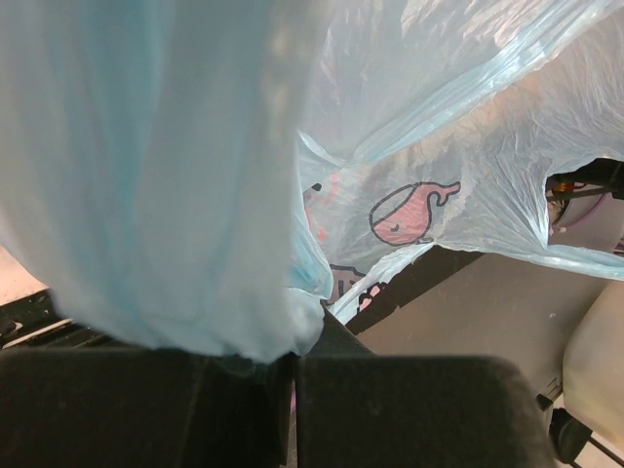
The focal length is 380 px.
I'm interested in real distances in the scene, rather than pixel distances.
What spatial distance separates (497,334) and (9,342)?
549mm

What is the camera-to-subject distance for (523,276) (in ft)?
1.75

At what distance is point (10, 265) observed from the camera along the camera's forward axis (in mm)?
197

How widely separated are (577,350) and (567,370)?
1.92 inches

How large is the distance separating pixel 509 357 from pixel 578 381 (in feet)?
0.76

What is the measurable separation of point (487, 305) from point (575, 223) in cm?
22.1

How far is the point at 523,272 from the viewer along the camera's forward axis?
53.1 centimetres

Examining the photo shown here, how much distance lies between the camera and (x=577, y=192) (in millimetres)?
517

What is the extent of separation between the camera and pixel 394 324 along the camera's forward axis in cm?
39.6

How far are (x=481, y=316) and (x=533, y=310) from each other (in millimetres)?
151

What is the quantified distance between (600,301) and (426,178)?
67.3 centimetres

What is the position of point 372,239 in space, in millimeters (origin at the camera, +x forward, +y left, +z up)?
(246, -38, 0)

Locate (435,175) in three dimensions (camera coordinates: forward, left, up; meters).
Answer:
(0.250, -0.079, 0.041)

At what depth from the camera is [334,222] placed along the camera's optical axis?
0.810 feet

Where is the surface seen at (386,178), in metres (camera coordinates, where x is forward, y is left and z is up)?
(0.255, -0.048, 0.040)

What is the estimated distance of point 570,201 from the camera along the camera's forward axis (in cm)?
54.8

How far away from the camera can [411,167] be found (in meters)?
0.25

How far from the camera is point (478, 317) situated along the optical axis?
1.616ft
